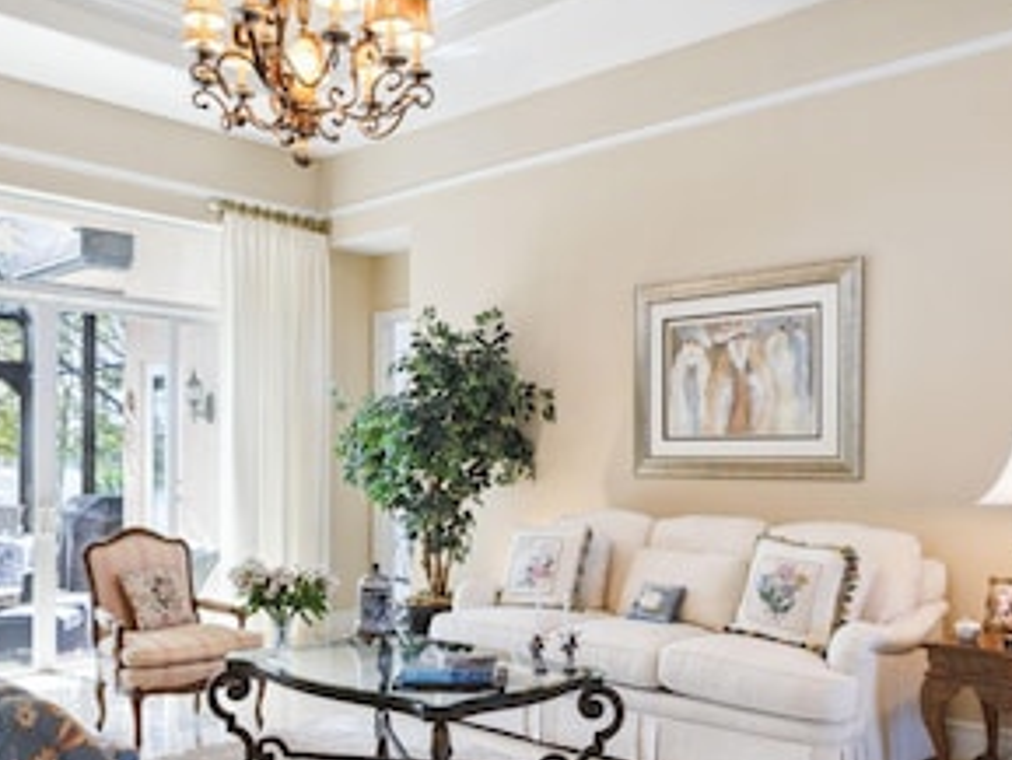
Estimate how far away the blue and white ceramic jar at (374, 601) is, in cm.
428.9
